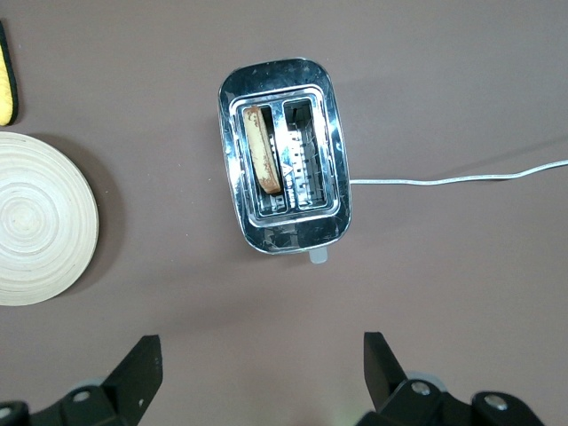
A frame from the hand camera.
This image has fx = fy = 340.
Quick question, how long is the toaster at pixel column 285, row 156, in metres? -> Somewhere around 0.244 metres.
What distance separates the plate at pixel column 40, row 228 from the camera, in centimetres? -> The camera is 61.8 centimetres from the plate at pixel column 40, row 228.
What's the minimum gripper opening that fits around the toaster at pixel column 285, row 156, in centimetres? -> Probably around 15.5 centimetres.
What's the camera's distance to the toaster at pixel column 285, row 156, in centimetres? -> I'd estimate 44.2 centimetres.
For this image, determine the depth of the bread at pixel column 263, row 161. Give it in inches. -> Estimated at 16.6 inches.
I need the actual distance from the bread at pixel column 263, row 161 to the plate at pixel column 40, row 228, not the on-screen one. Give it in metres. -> Approximately 0.470 metres.
